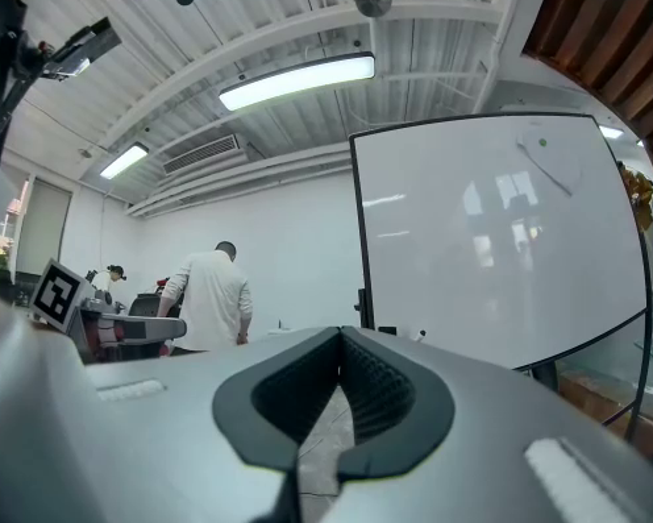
Of the point at (231, 228) and the point at (304, 148), which lies nearer to the camera?
the point at (304, 148)
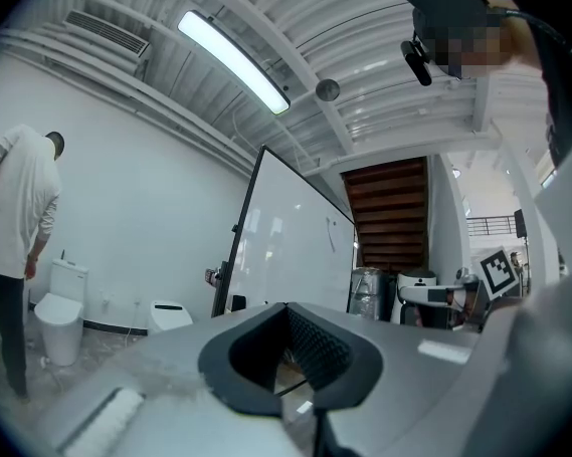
Of the board at (293, 246) and the point at (185, 157), which lies nearer to the camera?
the board at (293, 246)
